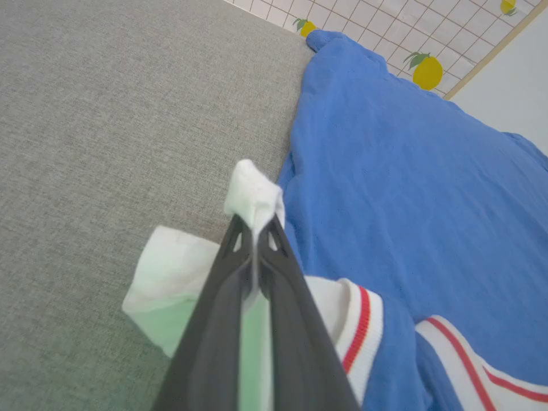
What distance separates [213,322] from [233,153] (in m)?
0.13

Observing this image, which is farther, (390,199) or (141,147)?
(390,199)

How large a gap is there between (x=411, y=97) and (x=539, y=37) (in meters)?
0.70

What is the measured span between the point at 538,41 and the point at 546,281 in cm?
79.9

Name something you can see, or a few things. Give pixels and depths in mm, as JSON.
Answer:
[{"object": "white sleeve cloth", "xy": [253, 191], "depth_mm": 90}]

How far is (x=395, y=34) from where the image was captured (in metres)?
0.70

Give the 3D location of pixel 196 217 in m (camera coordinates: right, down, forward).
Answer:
(-0.040, 0.006, 0.143)

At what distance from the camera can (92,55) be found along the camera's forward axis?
0.17 m

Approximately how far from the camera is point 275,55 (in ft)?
0.83

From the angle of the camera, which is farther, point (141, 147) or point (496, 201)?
point (496, 201)

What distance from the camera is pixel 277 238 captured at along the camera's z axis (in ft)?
0.29

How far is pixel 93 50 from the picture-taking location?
17.2 cm

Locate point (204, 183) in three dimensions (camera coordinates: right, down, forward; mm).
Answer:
(-39, -13, 154)

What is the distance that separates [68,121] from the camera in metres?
0.14

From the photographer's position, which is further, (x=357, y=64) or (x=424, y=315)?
(x=357, y=64)

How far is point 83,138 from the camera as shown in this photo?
13.8 cm

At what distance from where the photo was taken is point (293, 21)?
0.72 m

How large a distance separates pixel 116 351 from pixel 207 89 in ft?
0.55
